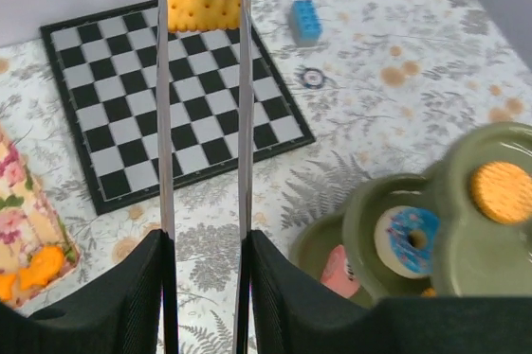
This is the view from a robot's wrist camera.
Seen from the camera, the black-and-white chessboard seen at (102, 44) lies at a depth of sixty-one centimetres.
Seen from the camera, the orange-faced coaster seen at (504, 192) lies at a depth of thirty centimetres.
The true width of the orange-faced coaster seen at (504, 192) is five centimetres.
